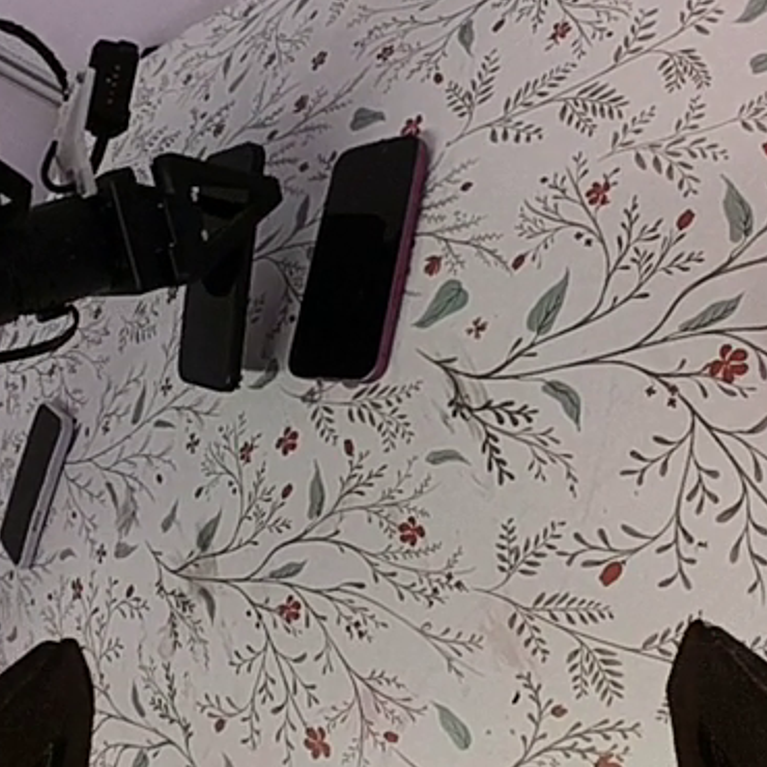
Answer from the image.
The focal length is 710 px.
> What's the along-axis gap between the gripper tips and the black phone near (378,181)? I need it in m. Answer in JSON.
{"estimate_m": 0.341}
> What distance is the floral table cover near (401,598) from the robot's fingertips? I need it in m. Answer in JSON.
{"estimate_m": 0.234}
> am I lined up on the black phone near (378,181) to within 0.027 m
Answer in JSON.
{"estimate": true}
